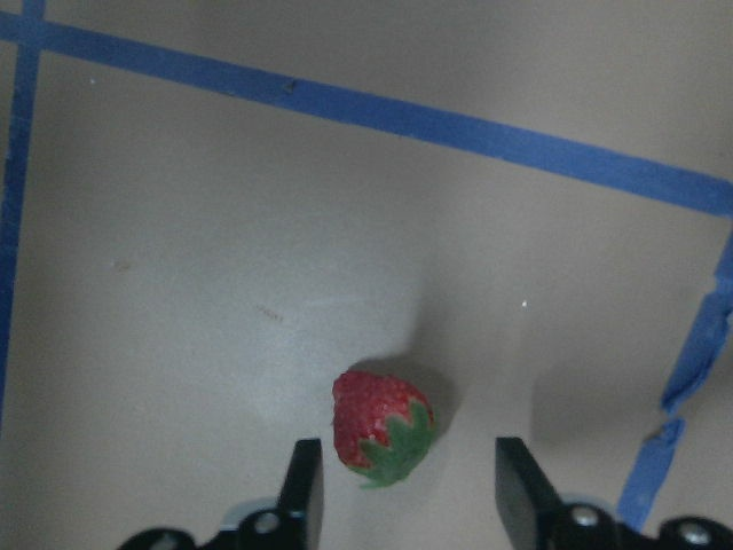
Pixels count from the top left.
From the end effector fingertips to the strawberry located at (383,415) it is 2 cm.
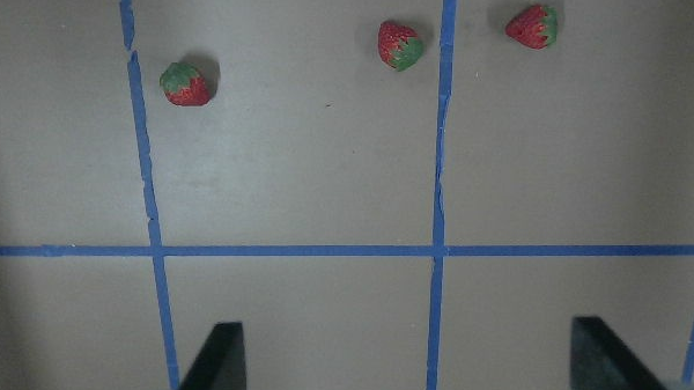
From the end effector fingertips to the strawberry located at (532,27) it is 28 cm.
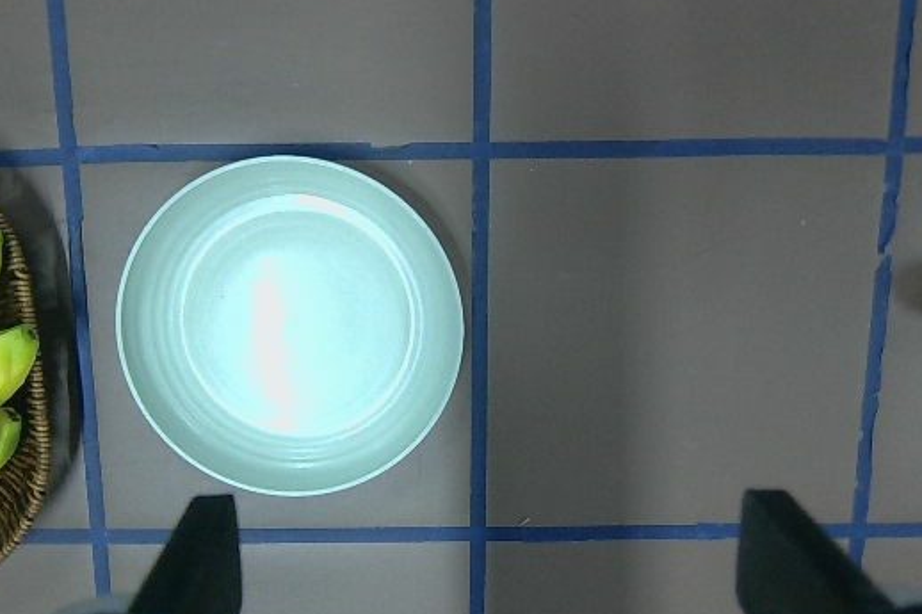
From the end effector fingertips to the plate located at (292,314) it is 35 cm.
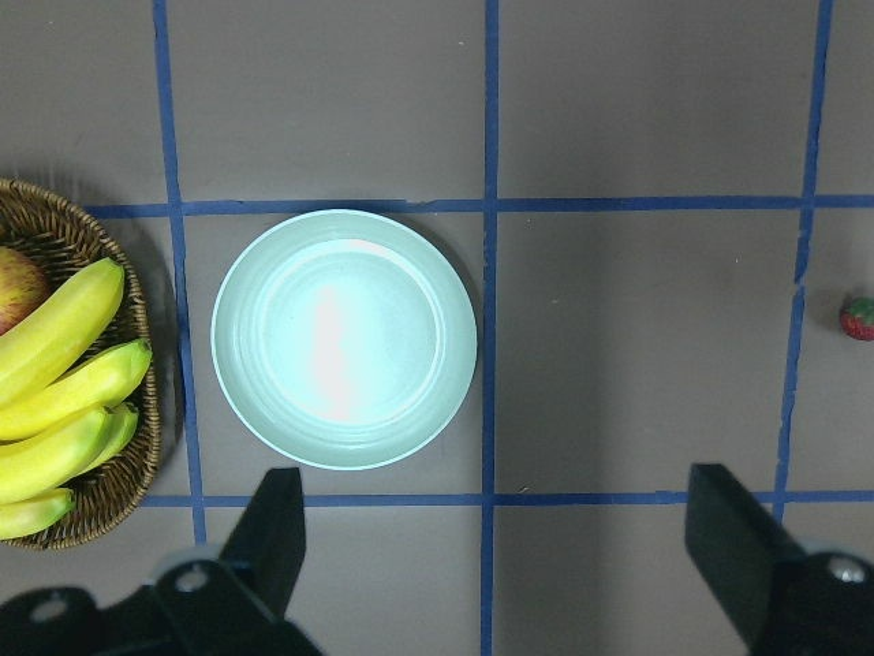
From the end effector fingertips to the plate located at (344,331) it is 35 cm.
